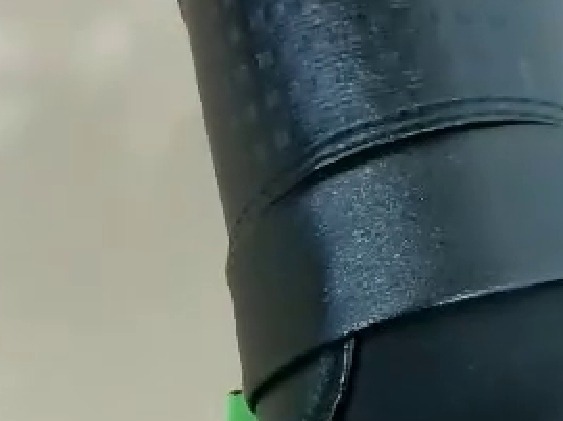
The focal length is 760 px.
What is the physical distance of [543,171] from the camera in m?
0.095

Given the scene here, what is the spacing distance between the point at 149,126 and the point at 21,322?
0.098 meters

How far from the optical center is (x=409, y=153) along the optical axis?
97 mm

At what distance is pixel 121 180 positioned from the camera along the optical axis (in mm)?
301

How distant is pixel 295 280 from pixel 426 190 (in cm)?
2.2

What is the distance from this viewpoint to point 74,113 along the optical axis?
290 mm

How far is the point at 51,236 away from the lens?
0.980 feet

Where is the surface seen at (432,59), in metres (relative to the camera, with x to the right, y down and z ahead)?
(0.020, -0.021, 0.100)

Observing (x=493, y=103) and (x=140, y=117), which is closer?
(x=493, y=103)

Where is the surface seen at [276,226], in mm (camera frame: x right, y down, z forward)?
(-1, 2, 107)

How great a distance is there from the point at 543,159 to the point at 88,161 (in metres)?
0.229

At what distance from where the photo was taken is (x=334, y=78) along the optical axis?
10.3 centimetres

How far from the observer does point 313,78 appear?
10.5 cm

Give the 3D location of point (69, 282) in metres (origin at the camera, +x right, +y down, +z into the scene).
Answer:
(-0.088, 0.029, 0.305)

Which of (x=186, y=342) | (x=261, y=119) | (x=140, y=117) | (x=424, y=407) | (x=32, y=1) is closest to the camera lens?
(x=424, y=407)

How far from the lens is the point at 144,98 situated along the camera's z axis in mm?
296

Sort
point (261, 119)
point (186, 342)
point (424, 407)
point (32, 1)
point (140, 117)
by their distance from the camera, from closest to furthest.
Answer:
point (424, 407)
point (261, 119)
point (32, 1)
point (140, 117)
point (186, 342)

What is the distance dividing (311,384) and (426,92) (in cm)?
4.2

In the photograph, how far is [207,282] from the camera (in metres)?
0.320

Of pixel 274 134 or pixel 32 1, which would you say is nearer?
pixel 274 134

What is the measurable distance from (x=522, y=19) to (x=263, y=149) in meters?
0.042

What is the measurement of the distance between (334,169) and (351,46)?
17 mm

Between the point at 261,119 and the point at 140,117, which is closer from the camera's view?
the point at 261,119
